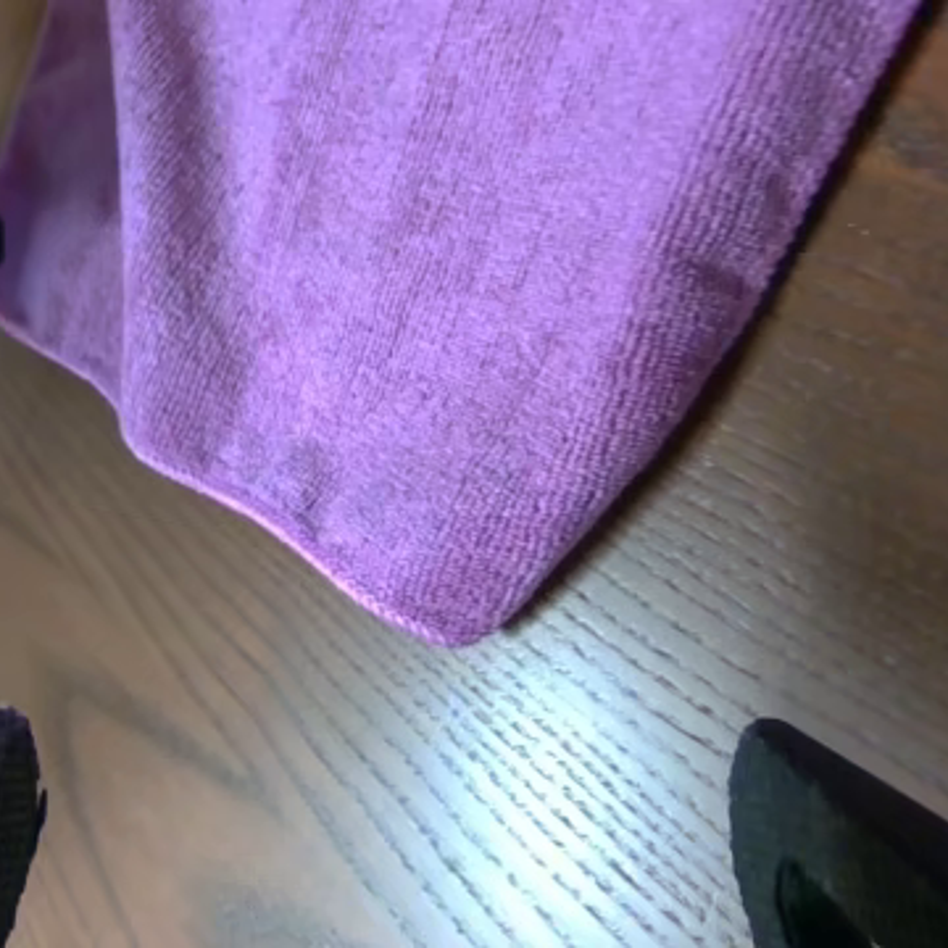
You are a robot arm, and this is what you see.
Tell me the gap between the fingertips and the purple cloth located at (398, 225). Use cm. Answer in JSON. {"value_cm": 13.9}
